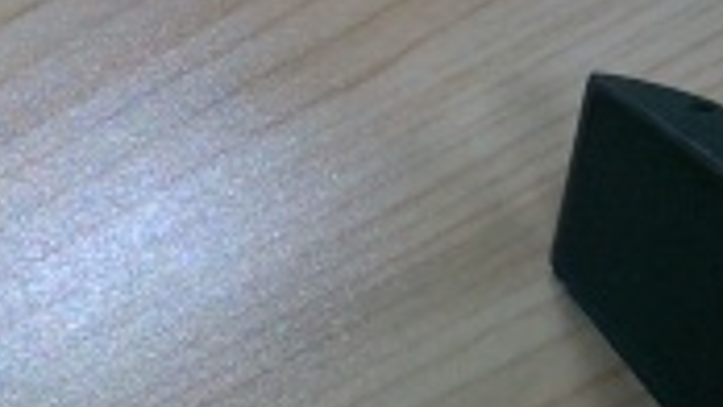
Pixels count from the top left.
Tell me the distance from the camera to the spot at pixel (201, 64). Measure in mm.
111 millimetres
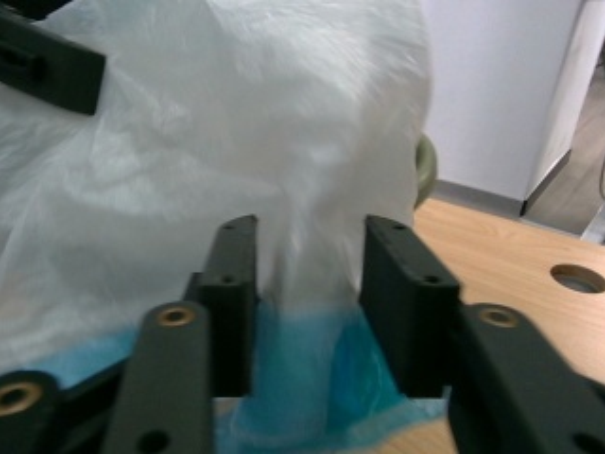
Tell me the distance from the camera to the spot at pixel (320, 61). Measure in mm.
110 millimetres
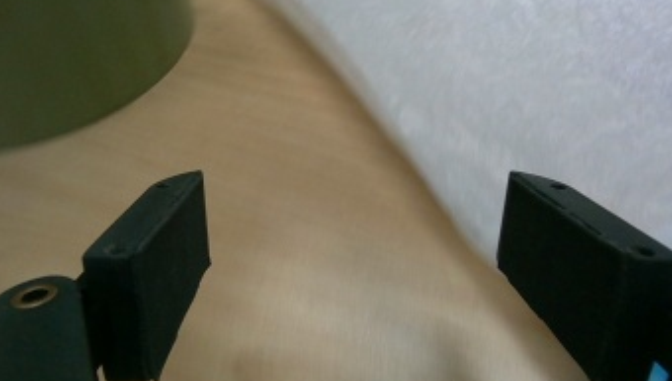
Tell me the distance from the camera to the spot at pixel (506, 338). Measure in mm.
131 millimetres
